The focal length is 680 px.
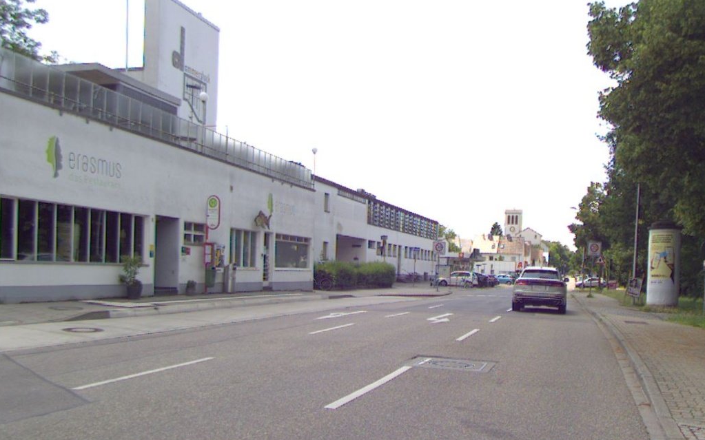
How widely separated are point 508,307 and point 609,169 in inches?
802

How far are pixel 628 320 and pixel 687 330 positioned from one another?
237cm

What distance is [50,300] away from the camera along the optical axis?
1691 centimetres

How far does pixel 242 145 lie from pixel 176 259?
6.85 m

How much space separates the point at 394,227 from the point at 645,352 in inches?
2392

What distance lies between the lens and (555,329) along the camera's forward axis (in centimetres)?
1477

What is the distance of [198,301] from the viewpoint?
20.9 m

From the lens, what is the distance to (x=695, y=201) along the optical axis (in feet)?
48.9

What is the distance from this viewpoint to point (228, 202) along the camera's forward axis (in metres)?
27.6

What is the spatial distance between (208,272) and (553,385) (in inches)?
741

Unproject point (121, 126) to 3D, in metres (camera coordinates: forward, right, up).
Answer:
(21.48, -7.03, 2.69)

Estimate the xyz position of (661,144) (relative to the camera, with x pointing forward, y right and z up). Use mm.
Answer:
(15380, 7082, 1663)

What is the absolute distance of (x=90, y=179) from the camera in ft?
65.8

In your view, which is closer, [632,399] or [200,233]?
[632,399]

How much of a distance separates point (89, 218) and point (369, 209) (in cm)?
4135

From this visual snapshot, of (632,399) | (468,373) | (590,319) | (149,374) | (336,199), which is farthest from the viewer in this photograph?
(336,199)

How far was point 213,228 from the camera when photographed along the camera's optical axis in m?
26.6

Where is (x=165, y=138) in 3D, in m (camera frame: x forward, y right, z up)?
(23.54, -6.28, 2.60)

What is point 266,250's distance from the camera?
31131mm

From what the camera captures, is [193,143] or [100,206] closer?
[100,206]

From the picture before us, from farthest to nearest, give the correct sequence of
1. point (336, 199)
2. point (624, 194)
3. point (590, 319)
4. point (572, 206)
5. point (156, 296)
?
point (572, 206) > point (336, 199) > point (624, 194) > point (156, 296) > point (590, 319)

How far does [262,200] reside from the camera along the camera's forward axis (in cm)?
3057

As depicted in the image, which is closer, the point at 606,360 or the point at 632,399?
the point at 632,399
